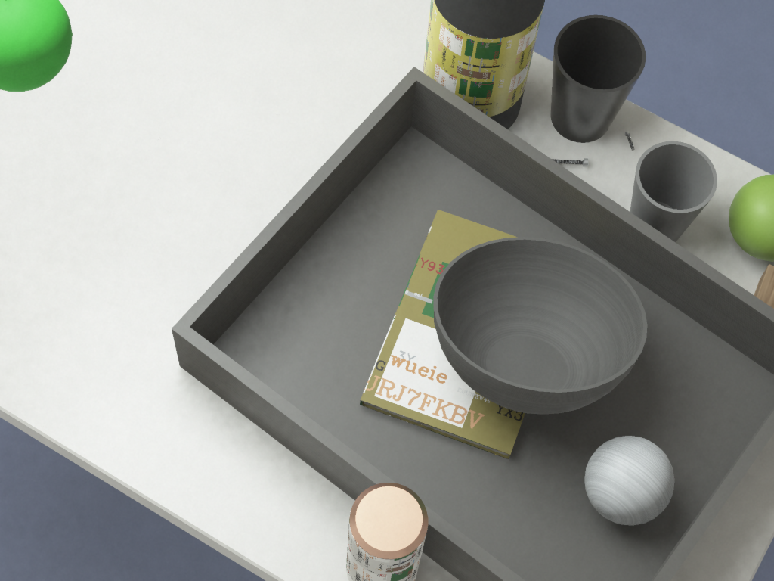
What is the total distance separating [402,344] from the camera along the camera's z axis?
46.78 inches

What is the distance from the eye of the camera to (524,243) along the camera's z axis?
1.180 meters

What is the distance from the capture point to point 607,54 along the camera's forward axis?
4.135 feet

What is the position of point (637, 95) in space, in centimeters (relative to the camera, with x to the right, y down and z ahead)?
(34.4, -26.7, 205.6)

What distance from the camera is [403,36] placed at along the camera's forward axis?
4.361 ft

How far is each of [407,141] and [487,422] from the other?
265mm

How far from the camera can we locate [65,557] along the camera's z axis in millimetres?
1753

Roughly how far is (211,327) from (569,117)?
34.9 centimetres

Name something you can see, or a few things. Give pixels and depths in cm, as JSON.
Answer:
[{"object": "cup", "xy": [672, 187], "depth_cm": 124.4}, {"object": "ball", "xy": [629, 480], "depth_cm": 109.3}]

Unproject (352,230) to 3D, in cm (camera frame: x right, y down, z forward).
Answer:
(-2.9, -5.0, 124.2)

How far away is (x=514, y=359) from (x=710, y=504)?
190 mm

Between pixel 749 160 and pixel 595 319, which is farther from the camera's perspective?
pixel 749 160

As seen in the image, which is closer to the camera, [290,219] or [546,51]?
[290,219]

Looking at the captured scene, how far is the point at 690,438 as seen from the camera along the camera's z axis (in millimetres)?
1177

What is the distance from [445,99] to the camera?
3.987ft

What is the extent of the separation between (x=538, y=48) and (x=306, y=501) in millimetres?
1095

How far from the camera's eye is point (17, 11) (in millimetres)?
855

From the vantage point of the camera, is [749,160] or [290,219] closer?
[290,219]
